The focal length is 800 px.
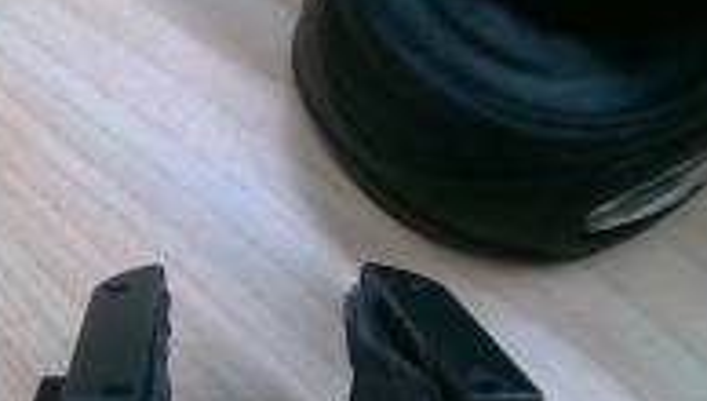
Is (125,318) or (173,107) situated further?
(173,107)

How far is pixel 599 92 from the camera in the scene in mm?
118

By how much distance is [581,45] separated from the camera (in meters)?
0.115

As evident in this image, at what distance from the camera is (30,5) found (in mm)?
145

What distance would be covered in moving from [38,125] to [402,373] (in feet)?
0.282

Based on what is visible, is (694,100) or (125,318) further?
(694,100)

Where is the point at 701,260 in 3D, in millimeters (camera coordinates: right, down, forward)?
(57, 11, 146)

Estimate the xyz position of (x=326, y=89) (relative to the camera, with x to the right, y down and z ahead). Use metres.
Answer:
(-0.005, -0.018, 0.135)

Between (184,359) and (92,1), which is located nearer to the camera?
(184,359)

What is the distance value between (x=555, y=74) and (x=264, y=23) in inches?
2.33

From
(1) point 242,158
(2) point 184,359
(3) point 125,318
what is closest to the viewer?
(3) point 125,318

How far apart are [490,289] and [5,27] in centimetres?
9.9

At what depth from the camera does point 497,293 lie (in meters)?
0.135

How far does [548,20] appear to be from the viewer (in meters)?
0.108

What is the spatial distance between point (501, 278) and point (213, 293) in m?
0.047

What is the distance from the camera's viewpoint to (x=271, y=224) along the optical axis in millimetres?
132

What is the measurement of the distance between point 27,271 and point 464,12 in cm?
7.4

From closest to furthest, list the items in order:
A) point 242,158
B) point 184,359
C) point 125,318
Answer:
1. point 125,318
2. point 184,359
3. point 242,158

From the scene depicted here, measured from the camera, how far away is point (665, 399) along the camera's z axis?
0.431ft

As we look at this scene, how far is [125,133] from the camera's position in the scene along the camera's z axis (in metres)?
0.135

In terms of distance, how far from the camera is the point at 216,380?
0.383 ft

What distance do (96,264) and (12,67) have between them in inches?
1.70

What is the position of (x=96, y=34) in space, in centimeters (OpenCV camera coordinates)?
(-4.8, -3.1, 14.5)
